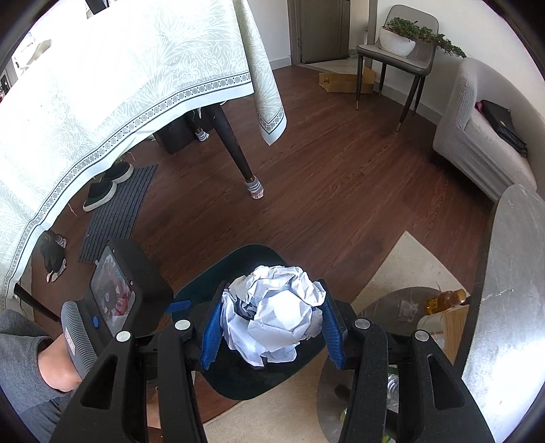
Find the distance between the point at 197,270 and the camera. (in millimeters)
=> 652 millimeters.
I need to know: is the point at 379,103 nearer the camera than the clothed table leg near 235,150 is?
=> No.
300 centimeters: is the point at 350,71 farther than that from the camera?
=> No.
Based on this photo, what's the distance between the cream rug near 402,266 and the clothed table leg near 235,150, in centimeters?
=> 65.0 centimeters.
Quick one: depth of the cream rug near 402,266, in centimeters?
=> 59.1 centimeters.
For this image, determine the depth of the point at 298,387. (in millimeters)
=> 446 millimeters.
